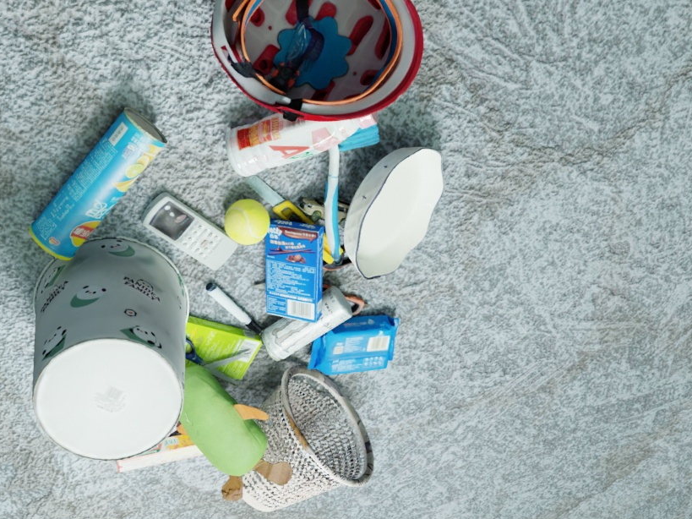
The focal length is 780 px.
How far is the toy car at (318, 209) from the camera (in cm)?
115.2
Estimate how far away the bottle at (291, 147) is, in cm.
101.2
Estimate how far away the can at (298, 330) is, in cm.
124.4
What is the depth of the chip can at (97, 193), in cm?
102.0
